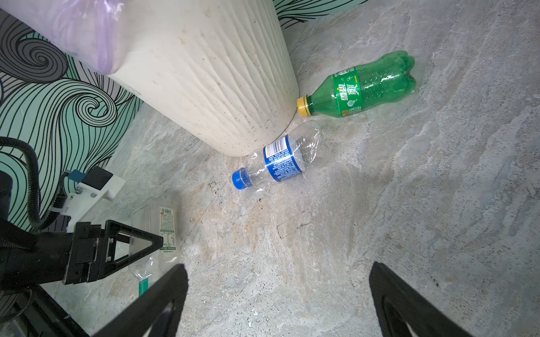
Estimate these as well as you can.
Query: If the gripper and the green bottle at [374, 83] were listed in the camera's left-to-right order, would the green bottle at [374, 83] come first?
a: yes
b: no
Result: b
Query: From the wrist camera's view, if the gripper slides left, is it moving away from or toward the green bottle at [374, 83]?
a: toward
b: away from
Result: b
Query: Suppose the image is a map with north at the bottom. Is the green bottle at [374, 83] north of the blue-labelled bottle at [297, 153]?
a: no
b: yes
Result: a
